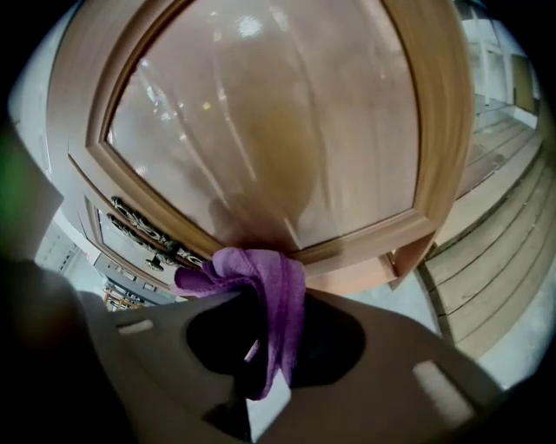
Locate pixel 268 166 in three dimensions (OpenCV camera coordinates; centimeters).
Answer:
(-0.7, -3.3, 7.7)

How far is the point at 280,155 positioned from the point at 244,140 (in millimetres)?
22

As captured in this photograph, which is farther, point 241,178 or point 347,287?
point 347,287

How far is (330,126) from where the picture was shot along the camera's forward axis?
60mm

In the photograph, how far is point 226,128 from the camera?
0.061 metres

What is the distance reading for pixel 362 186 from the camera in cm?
8.6

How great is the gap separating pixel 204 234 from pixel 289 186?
0.091 meters

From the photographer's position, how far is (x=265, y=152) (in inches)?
2.80

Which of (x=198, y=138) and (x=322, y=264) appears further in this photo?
(x=322, y=264)

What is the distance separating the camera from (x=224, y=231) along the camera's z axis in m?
0.115

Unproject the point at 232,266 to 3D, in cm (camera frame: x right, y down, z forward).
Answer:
(-3.7, 3.7, 9.7)

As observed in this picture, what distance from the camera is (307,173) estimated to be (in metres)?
0.081

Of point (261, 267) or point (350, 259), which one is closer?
point (261, 267)

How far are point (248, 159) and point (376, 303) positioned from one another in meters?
0.609

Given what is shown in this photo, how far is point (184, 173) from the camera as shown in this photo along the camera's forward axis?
0.076 meters

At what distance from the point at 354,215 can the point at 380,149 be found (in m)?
0.057

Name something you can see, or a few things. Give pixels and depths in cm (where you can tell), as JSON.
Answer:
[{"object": "cabinet", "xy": [279, 130], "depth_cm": 6.3}, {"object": "dark handles", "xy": [143, 230]}, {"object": "purple cloth", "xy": [271, 291], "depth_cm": 8.5}]

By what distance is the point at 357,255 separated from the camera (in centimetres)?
13.9
